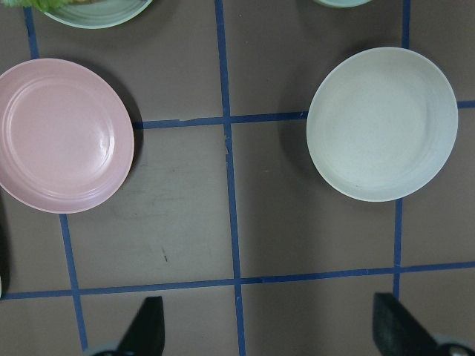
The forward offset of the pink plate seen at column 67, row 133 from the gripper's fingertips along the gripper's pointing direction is 31.2 cm.
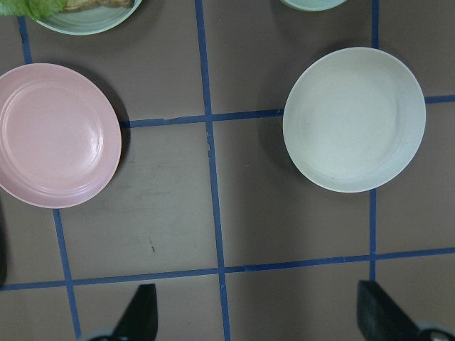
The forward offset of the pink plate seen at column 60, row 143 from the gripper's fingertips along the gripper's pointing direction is 32.4 cm.
